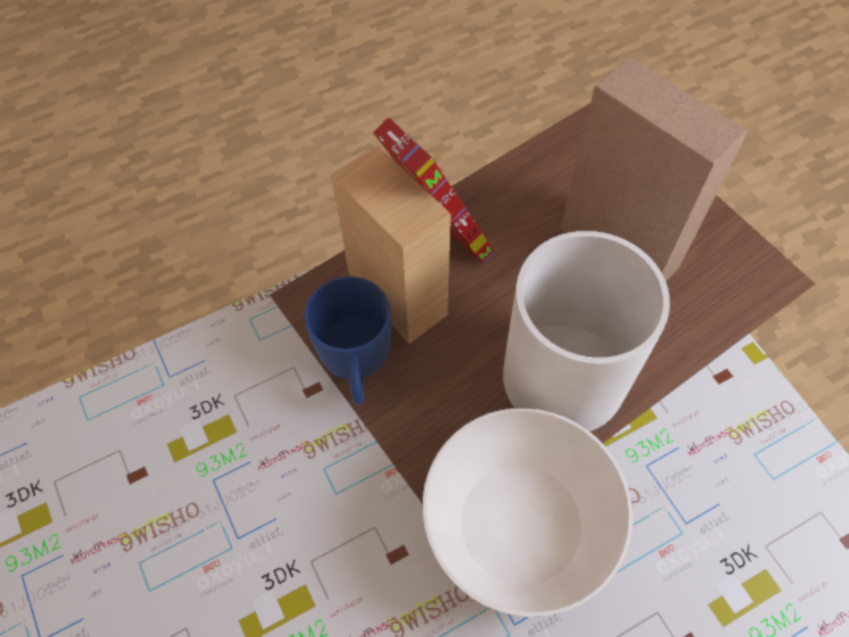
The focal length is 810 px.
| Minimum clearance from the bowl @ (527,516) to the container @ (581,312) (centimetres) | 0.6 |
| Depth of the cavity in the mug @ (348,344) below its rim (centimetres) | 6.8 |
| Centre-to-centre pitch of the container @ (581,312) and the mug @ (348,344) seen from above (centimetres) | 20.6 |
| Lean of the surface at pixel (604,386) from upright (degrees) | 0 |
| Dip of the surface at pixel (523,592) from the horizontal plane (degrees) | 47 |
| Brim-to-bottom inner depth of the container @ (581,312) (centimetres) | 15.5 |
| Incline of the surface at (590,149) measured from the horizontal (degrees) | 90 |
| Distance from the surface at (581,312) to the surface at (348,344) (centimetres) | 22.8 |
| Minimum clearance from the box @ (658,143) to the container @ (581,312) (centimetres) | 6.9 |
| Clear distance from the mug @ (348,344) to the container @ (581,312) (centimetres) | 10.8 |
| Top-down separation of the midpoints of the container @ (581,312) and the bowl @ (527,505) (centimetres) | 15.0 |
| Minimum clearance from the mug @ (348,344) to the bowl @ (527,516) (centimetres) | 8.9 |
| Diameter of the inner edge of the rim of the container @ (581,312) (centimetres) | 11.0 |
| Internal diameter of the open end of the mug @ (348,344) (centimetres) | 7.2 |
